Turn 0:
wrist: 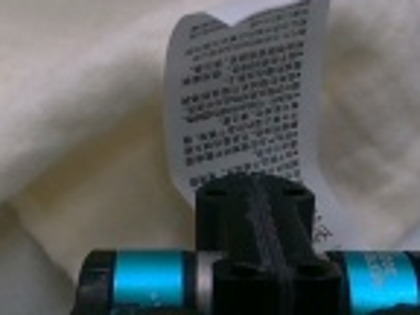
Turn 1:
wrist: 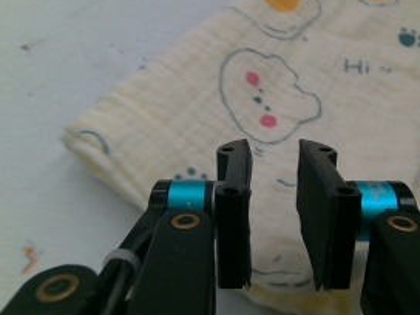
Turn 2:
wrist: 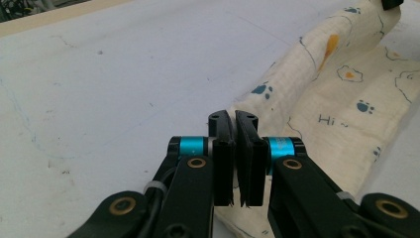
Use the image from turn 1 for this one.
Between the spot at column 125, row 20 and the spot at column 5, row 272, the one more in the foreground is the spot at column 5, row 272.
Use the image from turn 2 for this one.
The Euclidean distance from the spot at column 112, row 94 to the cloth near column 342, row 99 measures 8.9 in.
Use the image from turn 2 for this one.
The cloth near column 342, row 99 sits 8.4 in from the camera.
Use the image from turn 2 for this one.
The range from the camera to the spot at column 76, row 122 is 7.1 in.
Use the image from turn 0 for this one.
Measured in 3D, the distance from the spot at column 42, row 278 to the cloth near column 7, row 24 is 2.1 in.
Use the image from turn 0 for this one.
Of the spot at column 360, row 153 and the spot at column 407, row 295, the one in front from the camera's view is the spot at column 407, row 295.
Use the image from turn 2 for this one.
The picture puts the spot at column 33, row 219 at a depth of 5.2 in.
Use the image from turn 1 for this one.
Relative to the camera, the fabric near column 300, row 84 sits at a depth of 7.0 in.
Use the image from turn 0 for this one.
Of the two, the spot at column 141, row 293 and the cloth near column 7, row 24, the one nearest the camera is the spot at column 141, row 293.
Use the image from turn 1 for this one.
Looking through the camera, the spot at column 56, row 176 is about 6.1 in away.
